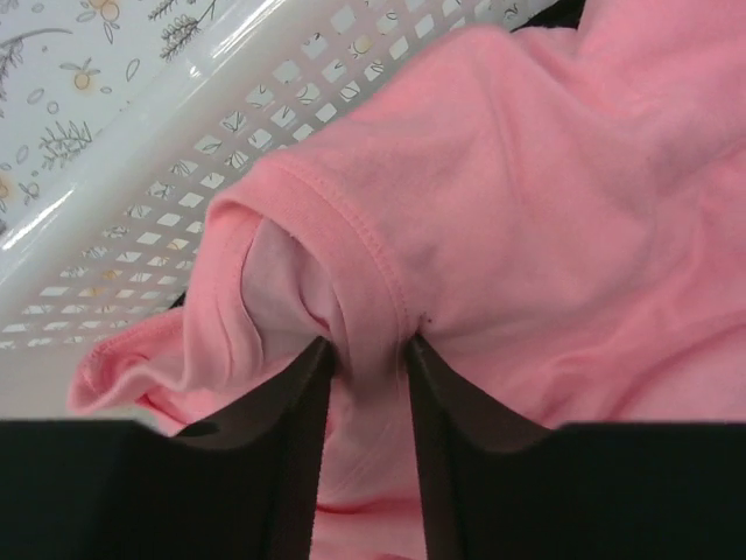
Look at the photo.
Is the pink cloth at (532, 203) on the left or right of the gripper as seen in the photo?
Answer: Right.
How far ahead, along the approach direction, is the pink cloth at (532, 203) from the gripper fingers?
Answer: Roughly 2.3 centimetres.
